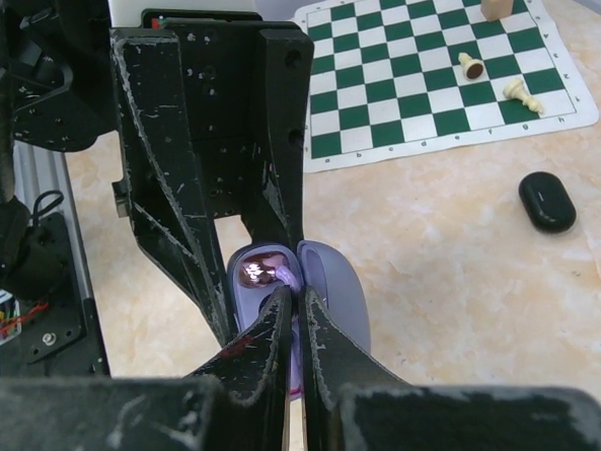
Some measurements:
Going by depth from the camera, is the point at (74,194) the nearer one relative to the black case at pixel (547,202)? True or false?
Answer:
False.
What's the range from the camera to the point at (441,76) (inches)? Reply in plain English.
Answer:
The distance from the camera to the point at (441,76) is 21.5 inches.
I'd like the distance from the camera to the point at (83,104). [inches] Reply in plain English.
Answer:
The distance from the camera to the point at (83,104) is 10.0 inches.
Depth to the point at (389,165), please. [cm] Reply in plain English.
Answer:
The point at (389,165) lies at roughly 49.8 centimeters from the camera.
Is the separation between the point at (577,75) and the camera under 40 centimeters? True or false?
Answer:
False.
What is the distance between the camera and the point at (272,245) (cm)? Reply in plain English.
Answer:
Along the camera's viewing axis, the point at (272,245) is 16.8 centimeters out.
